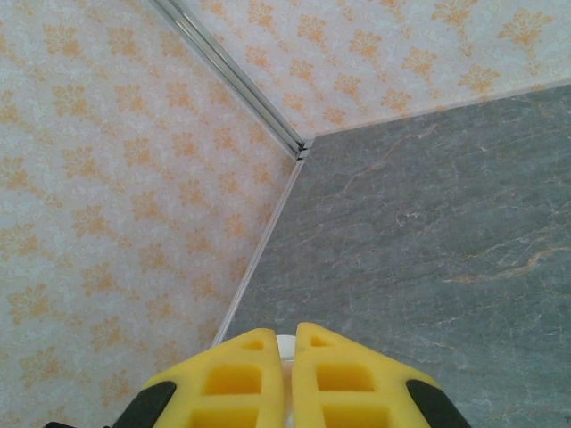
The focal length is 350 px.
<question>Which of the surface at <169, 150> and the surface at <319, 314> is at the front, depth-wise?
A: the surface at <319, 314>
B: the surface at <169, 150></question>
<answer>A</answer>
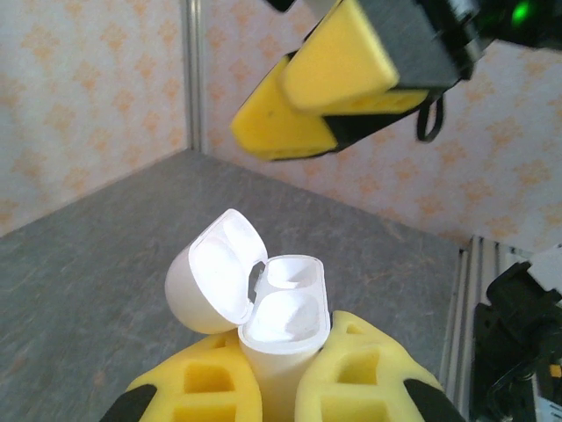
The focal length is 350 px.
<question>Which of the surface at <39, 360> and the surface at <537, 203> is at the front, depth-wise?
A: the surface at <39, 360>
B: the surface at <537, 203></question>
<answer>A</answer>
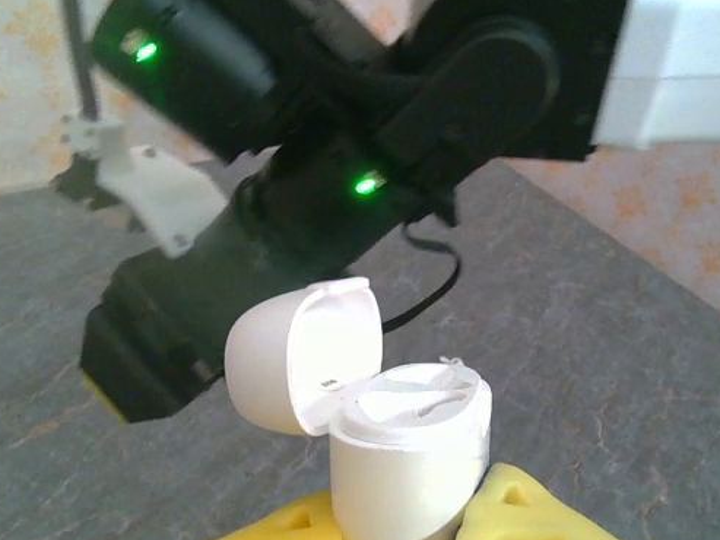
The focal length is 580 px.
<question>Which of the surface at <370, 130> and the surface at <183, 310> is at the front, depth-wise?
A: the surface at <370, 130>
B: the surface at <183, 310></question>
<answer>A</answer>
